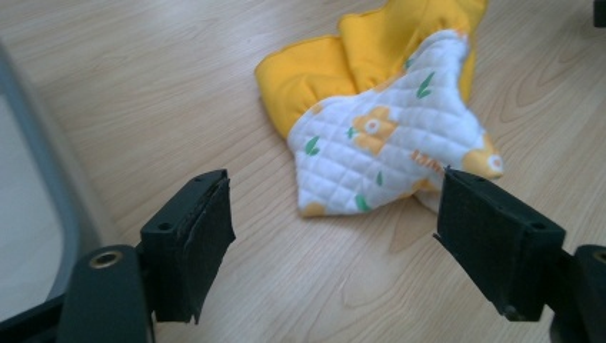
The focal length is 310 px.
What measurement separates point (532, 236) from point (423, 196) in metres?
0.134

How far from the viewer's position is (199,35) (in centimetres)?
30.6

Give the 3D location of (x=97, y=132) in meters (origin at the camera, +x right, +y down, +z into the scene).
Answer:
(-0.156, -0.030, 0.234)

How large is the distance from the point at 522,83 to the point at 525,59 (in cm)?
4.0

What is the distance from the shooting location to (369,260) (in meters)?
0.183

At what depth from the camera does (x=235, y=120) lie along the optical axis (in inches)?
9.54

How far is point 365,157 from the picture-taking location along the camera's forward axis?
7.07 inches

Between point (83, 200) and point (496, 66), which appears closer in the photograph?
point (83, 200)

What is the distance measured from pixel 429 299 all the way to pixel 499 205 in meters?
0.115

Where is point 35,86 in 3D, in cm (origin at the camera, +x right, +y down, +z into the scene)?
(-22.8, -7.2, 26.1)

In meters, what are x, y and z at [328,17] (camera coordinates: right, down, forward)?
(0.026, -0.163, 0.328)

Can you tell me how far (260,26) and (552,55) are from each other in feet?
0.949

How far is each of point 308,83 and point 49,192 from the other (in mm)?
159

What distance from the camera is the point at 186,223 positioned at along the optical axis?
0.071m

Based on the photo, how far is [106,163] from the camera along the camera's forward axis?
0.715 feet

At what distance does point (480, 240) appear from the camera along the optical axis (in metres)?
0.082

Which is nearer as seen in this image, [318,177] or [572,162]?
[318,177]

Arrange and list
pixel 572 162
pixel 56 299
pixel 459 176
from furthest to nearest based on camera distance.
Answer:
pixel 572 162 > pixel 459 176 > pixel 56 299

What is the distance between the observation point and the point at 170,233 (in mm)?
65

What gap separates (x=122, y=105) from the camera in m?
0.250

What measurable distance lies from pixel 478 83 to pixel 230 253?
9.91 inches

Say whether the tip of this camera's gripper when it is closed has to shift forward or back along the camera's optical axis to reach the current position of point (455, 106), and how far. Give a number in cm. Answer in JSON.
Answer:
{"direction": "forward", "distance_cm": 3.5}

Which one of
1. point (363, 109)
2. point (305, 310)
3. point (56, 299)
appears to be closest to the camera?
point (56, 299)

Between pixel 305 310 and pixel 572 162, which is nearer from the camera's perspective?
pixel 305 310

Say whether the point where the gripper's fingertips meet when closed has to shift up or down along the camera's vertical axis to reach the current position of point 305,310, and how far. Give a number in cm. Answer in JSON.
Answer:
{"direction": "down", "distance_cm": 6.8}

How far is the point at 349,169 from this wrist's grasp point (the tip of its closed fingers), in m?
0.073

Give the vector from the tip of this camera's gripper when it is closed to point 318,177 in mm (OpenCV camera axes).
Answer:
(-1, -4, 78)
